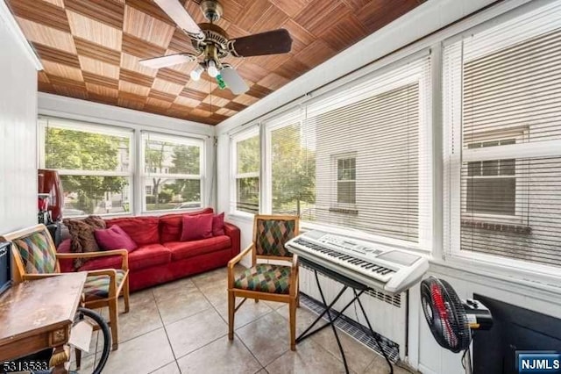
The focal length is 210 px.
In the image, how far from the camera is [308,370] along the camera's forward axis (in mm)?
1496

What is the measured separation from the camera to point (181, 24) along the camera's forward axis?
49.3 inches

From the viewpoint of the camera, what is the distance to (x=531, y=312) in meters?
1.10

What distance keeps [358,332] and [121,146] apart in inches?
164

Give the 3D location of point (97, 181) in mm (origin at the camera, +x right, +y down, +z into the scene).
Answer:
(-2839, -89, 3236)

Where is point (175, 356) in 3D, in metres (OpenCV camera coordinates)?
(-0.82, 1.32, 1.62)

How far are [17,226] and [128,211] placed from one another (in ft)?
6.14

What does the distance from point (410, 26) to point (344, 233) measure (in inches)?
69.2

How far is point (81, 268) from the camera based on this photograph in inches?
90.4

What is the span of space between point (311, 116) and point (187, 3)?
1460 mm

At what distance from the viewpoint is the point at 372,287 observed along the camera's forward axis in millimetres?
1225

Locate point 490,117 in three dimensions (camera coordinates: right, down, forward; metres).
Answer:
(1.28, -0.42, 1.27)

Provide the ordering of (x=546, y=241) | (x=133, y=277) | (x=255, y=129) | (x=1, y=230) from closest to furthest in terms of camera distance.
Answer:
(x=546, y=241), (x=1, y=230), (x=133, y=277), (x=255, y=129)

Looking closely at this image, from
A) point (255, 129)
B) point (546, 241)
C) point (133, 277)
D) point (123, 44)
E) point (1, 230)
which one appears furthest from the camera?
point (255, 129)

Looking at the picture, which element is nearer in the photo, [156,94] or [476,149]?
[476,149]

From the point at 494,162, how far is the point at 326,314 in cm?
191

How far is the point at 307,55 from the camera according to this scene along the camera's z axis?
80.8 inches

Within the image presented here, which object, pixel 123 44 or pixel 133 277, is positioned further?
pixel 133 277

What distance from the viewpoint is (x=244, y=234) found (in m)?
3.51

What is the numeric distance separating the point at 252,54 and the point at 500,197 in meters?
1.87

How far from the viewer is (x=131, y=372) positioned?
1484mm

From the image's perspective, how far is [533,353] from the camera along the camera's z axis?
1057 millimetres

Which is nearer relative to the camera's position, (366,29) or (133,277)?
(366,29)
